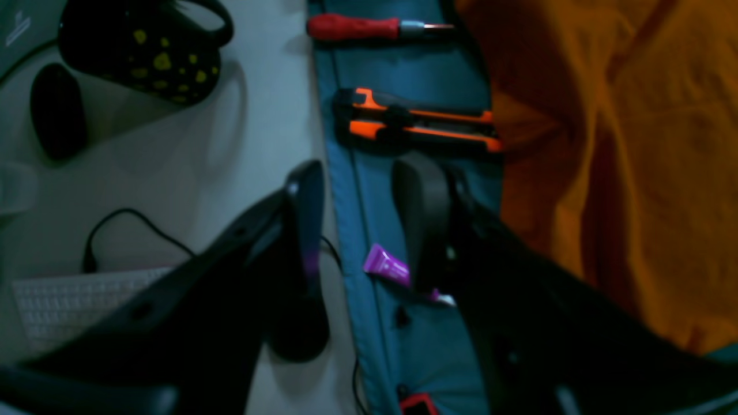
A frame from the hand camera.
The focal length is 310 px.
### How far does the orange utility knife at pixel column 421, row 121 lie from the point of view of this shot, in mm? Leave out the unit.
253

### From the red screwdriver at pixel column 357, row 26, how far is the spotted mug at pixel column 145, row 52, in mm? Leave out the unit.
165

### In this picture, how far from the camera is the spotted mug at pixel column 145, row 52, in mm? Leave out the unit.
235

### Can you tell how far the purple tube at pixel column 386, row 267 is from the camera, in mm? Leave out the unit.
267

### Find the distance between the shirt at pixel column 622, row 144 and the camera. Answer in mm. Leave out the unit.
222

